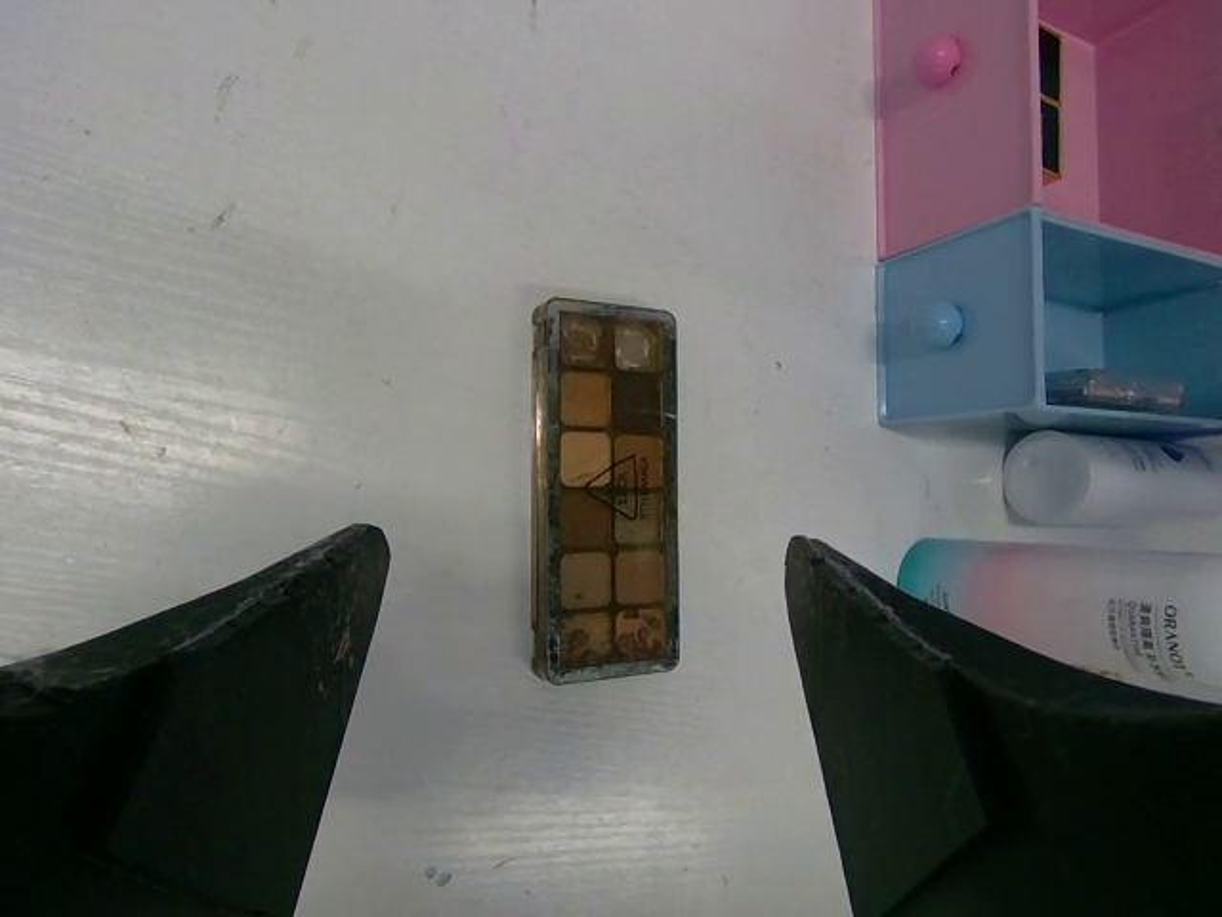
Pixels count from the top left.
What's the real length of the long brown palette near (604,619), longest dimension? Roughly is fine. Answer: 129 mm
